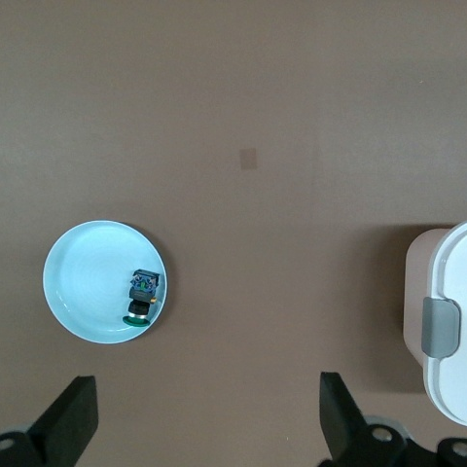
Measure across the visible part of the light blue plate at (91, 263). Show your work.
True size ≈ 18.2 cm
Edges: (104, 221), (104, 342)
Apparent size = 342 - 221 = 121 px
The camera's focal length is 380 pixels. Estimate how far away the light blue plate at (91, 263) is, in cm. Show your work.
Depth = focal length · true size / apparent size = 380 · 18.2 / 121 = 57.2 cm
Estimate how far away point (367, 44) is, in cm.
51.9
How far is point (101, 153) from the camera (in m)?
0.55
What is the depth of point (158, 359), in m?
0.58
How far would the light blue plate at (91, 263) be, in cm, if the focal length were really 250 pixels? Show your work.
Depth = focal length · true size / apparent size = 250 · 18.2 / 121 = 37.6 cm
